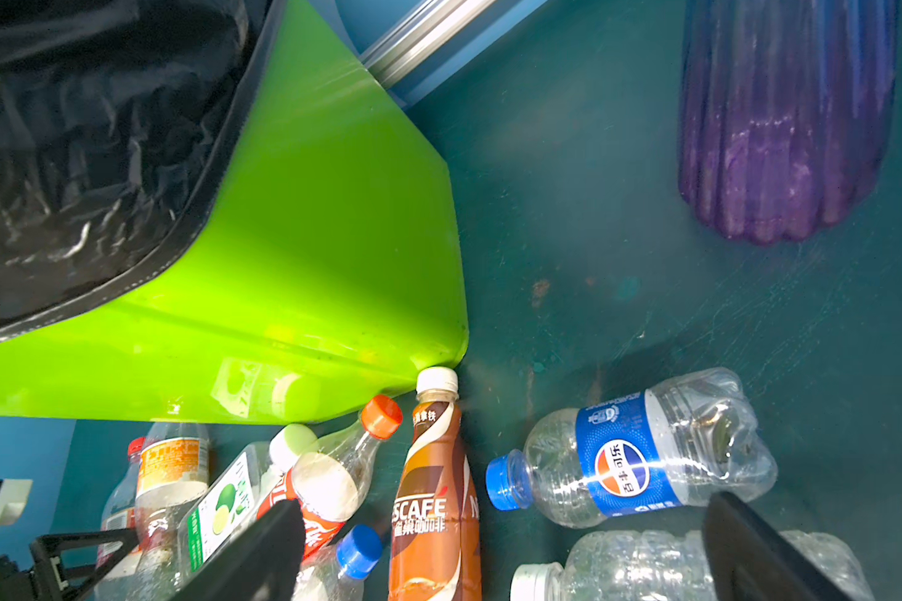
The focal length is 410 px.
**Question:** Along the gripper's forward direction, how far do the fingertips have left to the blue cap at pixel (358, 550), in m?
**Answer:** The axial distance from the jaws to the blue cap at pixel (358, 550) is 0.126 m.

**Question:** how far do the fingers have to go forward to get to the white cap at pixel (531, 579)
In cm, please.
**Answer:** In the pointing direction, the distance still to close between the jaws and the white cap at pixel (531, 579) is 7.4 cm.

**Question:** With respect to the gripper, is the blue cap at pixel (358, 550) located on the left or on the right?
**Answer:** The blue cap at pixel (358, 550) lies to the gripper's left.

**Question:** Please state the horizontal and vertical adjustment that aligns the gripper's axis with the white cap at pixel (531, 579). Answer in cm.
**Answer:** The alignment correction needed for the white cap at pixel (531, 579) in the gripper's frame is 2.4 cm right and 15.3 cm down.

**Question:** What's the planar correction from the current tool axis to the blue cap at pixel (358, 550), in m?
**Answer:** Aligning the claw with the blue cap at pixel (358, 550) in the gripper's frame takes 0.094 m left and 0.211 m down.

